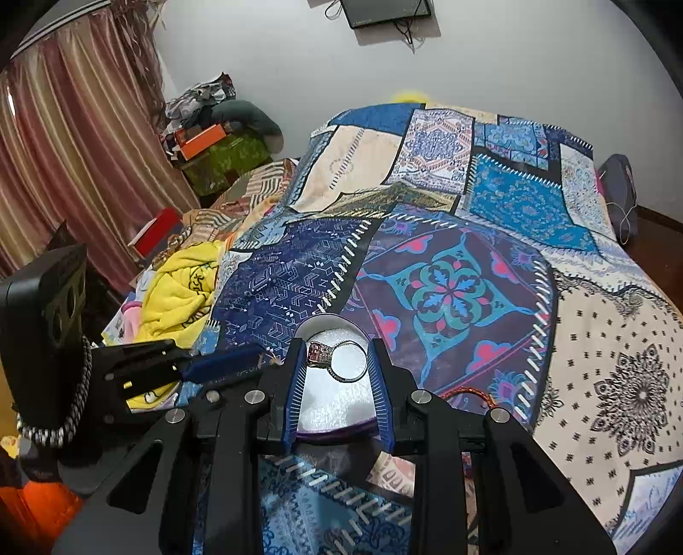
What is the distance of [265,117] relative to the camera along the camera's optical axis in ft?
4.558

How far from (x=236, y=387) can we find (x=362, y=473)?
0.365 ft

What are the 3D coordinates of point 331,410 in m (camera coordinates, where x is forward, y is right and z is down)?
(0.170, -0.001, 0.089)

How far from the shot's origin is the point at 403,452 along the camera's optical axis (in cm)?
6.6

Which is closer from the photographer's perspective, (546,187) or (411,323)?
(411,323)

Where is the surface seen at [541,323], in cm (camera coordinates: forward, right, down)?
(17.3, 17.9, 3.5)

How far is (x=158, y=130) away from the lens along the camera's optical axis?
145.2 centimetres

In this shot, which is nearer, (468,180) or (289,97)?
(468,180)

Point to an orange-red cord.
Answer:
(461, 389)

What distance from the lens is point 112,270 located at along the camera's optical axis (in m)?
1.264

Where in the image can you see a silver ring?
[348,361]

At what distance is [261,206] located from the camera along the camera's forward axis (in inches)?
25.51

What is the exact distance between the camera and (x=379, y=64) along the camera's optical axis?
3.211ft

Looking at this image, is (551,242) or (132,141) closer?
(551,242)

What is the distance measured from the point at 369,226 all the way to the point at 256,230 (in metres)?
0.231

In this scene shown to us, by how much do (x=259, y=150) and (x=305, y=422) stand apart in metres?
1.790

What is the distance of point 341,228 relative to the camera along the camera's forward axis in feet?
1.015

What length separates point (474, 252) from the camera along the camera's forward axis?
0.770 ft

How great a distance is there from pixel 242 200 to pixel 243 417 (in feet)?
3.503
